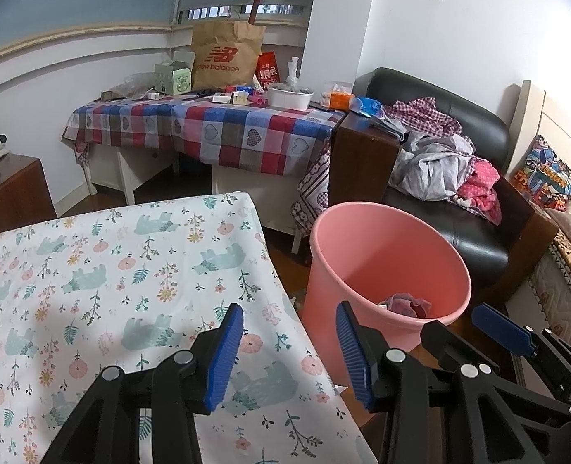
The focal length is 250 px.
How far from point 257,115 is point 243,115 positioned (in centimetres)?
4.5

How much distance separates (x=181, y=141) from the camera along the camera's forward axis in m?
0.818

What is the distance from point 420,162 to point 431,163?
0.048 meters

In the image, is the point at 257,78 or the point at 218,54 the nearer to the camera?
the point at 218,54

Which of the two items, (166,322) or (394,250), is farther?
(394,250)

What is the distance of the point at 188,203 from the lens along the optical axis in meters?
0.357

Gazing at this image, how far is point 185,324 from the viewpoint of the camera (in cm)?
22.2

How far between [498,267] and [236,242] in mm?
891

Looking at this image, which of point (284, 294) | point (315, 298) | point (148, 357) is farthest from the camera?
point (315, 298)

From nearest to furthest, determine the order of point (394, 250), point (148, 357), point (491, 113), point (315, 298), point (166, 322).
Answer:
point (148, 357) → point (166, 322) → point (315, 298) → point (394, 250) → point (491, 113)

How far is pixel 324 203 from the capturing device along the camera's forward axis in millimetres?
749

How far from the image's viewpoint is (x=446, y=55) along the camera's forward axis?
893 millimetres

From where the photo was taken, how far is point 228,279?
0.902ft

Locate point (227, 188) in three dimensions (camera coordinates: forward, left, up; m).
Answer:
(0.954, 0.225, 0.168)

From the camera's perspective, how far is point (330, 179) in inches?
28.54

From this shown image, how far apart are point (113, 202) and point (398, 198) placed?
134.0 centimetres

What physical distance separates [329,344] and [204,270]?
0.186m

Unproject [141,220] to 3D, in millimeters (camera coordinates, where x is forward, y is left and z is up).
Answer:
(323, 206, 19)

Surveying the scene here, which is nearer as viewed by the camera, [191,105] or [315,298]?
[315,298]

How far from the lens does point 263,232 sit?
41.85 inches

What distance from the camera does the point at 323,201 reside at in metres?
0.746

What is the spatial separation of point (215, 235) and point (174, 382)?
279 mm

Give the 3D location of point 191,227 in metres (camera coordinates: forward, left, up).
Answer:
(0.333, 0.128, 0.008)
